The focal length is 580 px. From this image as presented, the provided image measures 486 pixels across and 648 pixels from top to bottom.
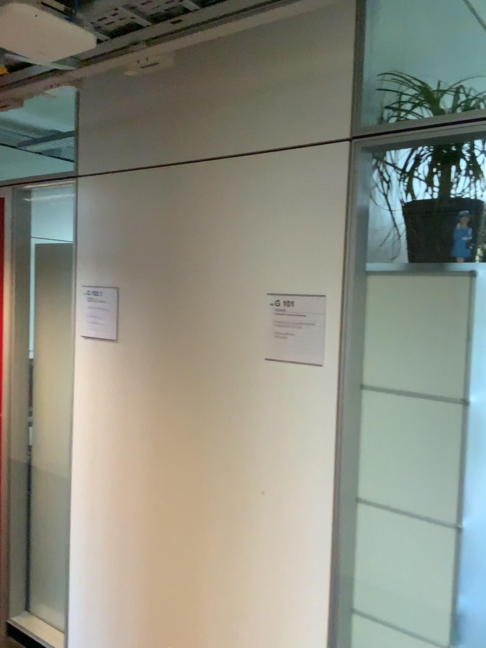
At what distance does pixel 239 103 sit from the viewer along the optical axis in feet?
6.24

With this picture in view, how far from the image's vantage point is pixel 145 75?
212 cm

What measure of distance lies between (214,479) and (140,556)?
0.52 meters

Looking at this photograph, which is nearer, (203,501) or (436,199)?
(436,199)

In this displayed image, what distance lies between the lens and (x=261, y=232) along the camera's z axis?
1.86m

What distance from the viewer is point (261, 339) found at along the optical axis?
1.88 meters

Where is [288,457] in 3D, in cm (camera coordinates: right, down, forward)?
(14, 42, 183)

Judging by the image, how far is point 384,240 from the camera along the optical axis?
1.92m

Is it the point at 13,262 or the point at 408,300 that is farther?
the point at 13,262

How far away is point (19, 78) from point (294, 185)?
0.90 meters

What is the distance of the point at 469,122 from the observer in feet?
5.01

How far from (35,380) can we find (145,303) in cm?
91

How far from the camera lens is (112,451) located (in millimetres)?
2326

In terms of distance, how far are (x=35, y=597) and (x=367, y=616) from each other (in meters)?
1.81

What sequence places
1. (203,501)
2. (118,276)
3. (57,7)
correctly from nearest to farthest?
(57,7) → (203,501) → (118,276)

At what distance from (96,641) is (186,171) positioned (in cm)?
192

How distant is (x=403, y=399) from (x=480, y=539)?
420 millimetres

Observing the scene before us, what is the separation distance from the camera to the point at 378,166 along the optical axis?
192cm

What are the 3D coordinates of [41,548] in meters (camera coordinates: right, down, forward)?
(-0.97, 1.08, 2.82)

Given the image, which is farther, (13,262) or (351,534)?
(13,262)

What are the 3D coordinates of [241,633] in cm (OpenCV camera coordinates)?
(0, 103, 195)

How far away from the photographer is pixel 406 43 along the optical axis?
6.87 ft

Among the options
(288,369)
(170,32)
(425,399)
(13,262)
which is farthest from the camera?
(13,262)
